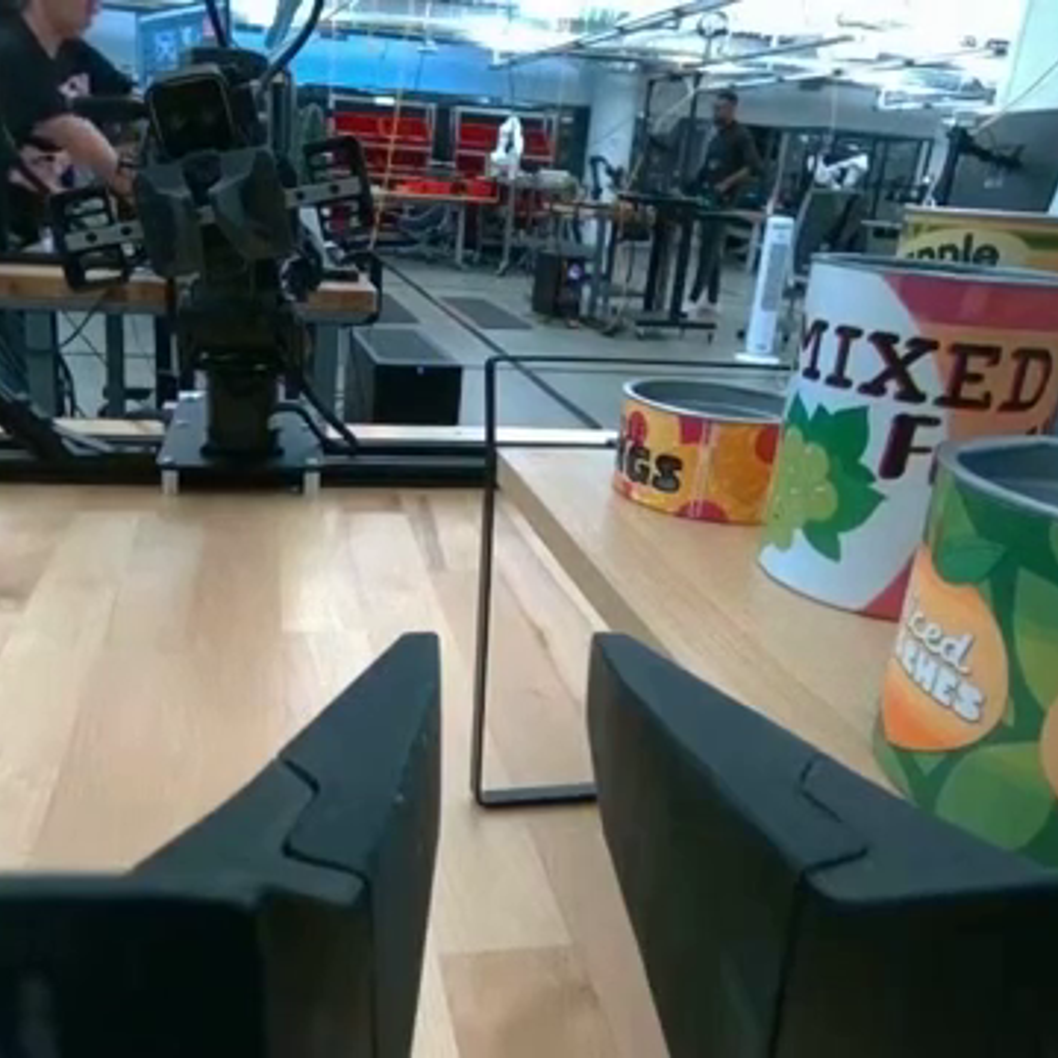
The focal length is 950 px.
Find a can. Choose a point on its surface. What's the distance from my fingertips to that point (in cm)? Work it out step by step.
Where the fingertips would meet: pixel (528, 689), depth ≈ 10.9 cm
Can: pixel (938, 351), depth ≈ 21.6 cm
Forward = object depth − fingertip depth = 21.6 − 10.9 = 10.7 cm
Right of the fingertips ≈ 10.4 cm
Down from the fingertips ≈ -5.9 cm
Distance = √(forward² + right² + down²) = √(10.7² + 10.4² + (-5.9)²) = 16.0 cm
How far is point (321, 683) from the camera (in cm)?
47.6
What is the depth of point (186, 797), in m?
0.382
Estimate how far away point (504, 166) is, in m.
5.401
